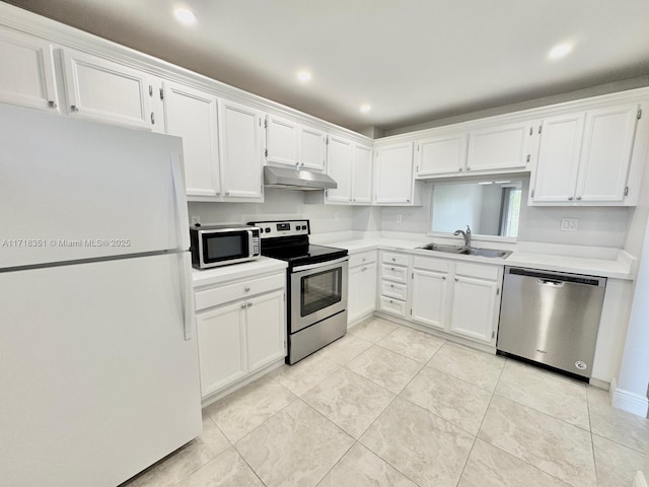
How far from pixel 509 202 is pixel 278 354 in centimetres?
288

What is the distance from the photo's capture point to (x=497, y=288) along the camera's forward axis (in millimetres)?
2453

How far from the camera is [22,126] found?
3.07ft

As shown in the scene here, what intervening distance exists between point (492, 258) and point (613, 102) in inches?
59.5

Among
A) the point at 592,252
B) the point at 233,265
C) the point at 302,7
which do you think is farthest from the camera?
the point at 592,252

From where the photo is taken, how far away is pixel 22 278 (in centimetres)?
97

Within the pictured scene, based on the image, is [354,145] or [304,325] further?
[354,145]

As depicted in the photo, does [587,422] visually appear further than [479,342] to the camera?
No

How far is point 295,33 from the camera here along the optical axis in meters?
1.74

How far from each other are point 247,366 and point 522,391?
215 cm

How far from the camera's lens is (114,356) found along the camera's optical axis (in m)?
1.19

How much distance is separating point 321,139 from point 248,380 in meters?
2.45

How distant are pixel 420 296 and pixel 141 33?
329 centimetres

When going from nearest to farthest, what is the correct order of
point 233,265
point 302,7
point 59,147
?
point 59,147 < point 302,7 < point 233,265

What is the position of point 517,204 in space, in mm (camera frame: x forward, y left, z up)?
(2834, -2098, 424)

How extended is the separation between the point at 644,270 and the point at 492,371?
1.28 metres

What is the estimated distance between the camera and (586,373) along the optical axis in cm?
210

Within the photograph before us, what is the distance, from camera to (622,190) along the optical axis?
211 cm

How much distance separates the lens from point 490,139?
8.84ft

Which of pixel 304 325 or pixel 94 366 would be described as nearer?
pixel 94 366

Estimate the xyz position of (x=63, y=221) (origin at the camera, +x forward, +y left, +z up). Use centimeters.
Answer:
(103, 103, 9)

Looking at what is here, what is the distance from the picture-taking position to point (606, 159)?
2.15m

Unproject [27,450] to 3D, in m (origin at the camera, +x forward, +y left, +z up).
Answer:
(1.03, 1.17, -0.82)
